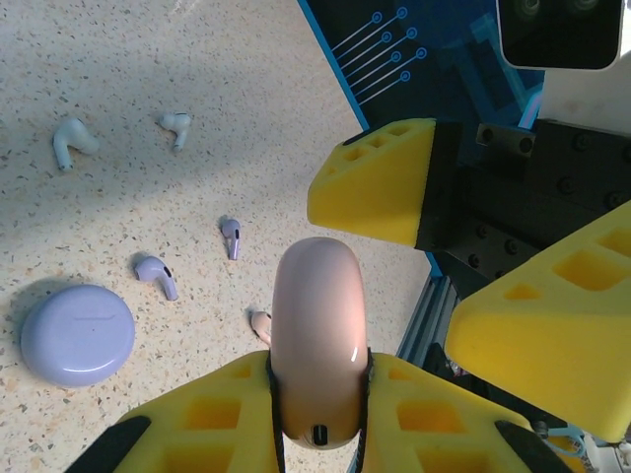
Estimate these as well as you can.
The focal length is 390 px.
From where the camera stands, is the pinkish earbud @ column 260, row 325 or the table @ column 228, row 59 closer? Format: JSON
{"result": "pinkish earbud"}
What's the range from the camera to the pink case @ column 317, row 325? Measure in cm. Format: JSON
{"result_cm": 7.3}
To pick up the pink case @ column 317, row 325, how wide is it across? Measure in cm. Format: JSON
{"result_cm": 1.9}
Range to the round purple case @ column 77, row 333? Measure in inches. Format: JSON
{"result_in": 7.0}
